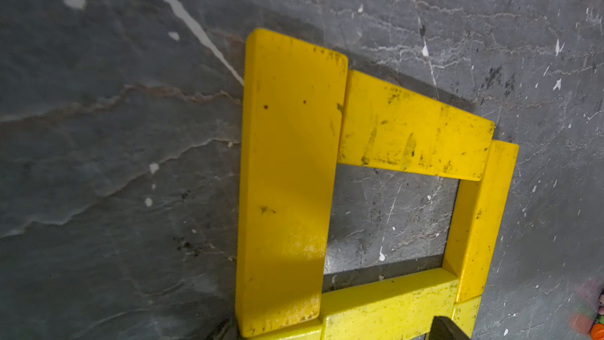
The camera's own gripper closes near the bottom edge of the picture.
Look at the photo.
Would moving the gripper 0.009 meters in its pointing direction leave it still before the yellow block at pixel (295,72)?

yes

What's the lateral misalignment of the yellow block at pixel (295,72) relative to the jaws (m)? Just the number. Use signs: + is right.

-0.012

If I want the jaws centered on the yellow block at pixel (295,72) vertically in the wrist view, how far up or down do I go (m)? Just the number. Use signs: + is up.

0.084

